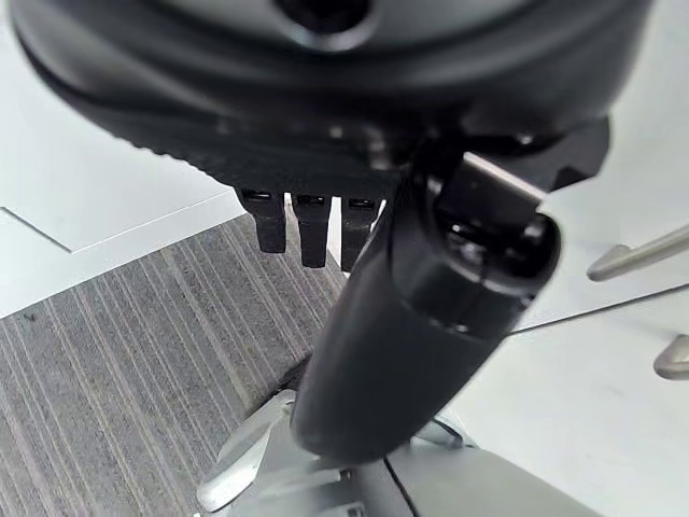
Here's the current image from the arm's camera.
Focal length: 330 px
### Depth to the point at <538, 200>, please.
0.055m

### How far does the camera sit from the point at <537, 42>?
0.044m

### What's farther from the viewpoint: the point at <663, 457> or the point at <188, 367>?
the point at <188, 367>

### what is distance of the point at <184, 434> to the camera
0.546m

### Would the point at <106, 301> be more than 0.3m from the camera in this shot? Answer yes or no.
yes

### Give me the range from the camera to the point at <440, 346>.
0.061m

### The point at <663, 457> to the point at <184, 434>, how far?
0.616m

